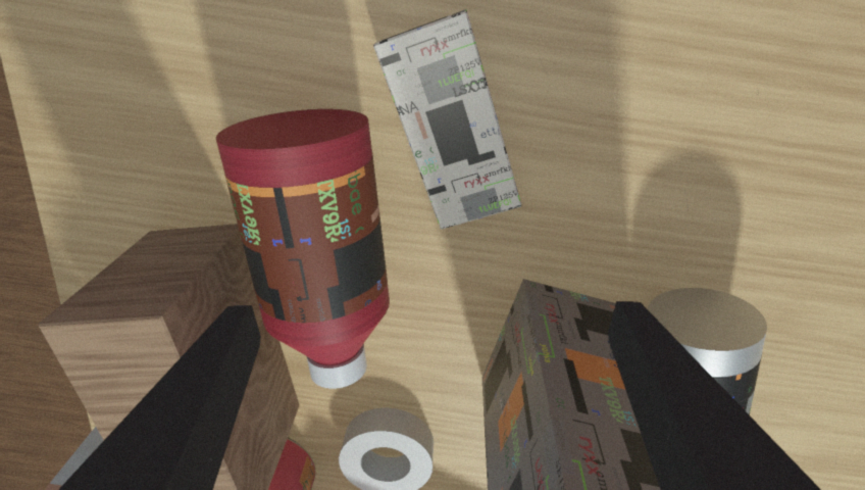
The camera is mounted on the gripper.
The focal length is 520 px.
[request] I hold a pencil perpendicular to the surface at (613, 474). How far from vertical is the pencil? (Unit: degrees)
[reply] 90
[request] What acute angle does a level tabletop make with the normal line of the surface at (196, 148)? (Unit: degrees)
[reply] 90
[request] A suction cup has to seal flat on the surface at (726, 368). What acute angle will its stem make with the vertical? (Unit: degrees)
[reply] 1
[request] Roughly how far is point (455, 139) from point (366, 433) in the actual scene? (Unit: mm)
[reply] 188
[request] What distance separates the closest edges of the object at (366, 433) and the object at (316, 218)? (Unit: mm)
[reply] 60
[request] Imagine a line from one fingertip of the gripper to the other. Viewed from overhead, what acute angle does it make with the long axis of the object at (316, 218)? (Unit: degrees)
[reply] 87
